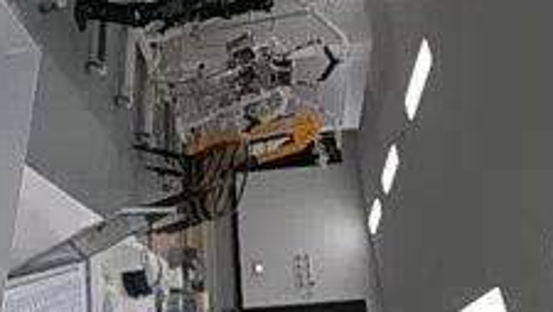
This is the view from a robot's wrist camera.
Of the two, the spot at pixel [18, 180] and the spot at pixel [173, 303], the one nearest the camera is the spot at pixel [18, 180].
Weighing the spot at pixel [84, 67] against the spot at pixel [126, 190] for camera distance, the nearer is the spot at pixel [84, 67].
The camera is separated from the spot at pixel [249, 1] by 3.17 metres.
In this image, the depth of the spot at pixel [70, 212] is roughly 1.09 metres.
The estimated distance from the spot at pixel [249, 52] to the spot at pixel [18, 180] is 3.78 metres.
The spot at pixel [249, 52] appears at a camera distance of 4.19 metres.
